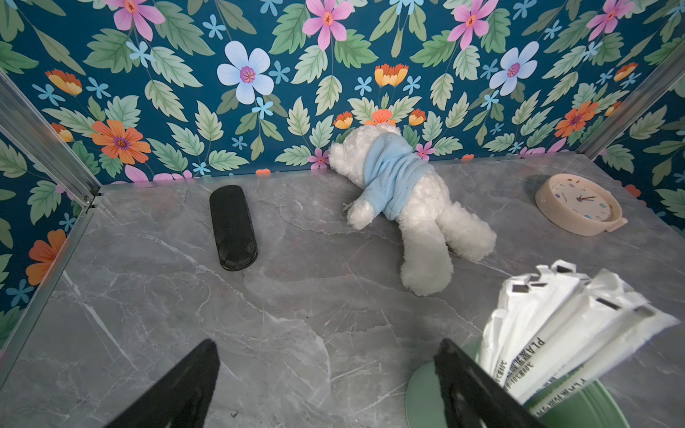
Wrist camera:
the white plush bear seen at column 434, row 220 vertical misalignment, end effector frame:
Down by 8.9 centimetres
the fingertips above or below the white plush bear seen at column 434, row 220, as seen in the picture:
Below
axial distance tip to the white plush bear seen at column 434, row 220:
27.0 centimetres
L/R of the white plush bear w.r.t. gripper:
Right
